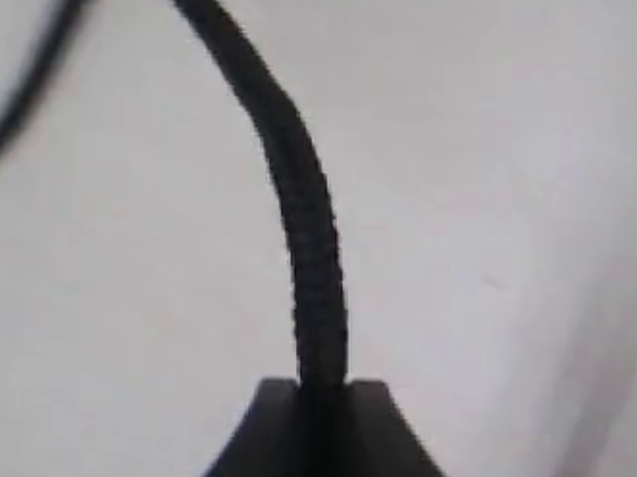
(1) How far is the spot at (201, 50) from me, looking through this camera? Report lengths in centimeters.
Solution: Around 24.1 cm.
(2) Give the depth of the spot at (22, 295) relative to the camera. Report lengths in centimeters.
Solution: Around 26.3 cm.
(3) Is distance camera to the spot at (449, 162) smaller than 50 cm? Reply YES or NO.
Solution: YES.
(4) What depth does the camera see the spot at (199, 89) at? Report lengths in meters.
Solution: Around 0.241 m.
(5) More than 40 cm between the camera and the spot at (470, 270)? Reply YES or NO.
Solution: NO.
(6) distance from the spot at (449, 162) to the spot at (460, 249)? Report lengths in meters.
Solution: Around 0.020 m.
